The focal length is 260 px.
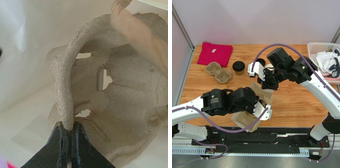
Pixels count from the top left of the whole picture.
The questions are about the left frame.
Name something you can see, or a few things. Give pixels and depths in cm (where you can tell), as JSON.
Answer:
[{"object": "pulp cup carrier", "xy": [136, 93], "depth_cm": 16.5}, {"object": "bag", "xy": [17, 40]}]

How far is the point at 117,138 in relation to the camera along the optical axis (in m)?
0.165

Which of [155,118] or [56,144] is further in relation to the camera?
[155,118]

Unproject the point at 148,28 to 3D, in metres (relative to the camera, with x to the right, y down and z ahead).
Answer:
(0.036, -0.031, 0.147)

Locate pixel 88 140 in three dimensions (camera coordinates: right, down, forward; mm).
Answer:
(2, 24, 109)

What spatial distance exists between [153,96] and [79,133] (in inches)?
2.55

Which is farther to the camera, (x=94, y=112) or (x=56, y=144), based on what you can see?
(x=94, y=112)

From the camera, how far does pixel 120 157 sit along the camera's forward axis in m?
0.162

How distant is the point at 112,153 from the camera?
0.517 feet

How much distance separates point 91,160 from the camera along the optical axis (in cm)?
8.8

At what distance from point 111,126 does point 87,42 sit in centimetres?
6.4

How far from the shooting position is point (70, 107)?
0.125 meters

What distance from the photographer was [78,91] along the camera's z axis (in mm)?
149

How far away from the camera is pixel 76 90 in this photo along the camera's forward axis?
0.483 ft

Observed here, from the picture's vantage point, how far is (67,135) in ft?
0.390

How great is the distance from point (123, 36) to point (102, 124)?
2.28 inches
